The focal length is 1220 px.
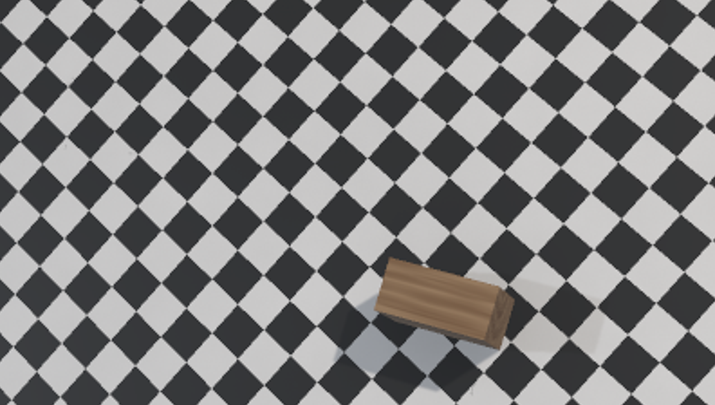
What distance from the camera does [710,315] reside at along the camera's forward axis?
0.41m

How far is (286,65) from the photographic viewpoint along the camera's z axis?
48.2 centimetres

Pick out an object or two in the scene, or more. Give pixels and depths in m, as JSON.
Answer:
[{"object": "block", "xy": [445, 302], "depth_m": 0.411}]

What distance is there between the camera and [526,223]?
0.44m

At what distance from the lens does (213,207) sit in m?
0.48

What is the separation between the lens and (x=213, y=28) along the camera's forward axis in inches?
19.50

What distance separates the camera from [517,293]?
433 mm
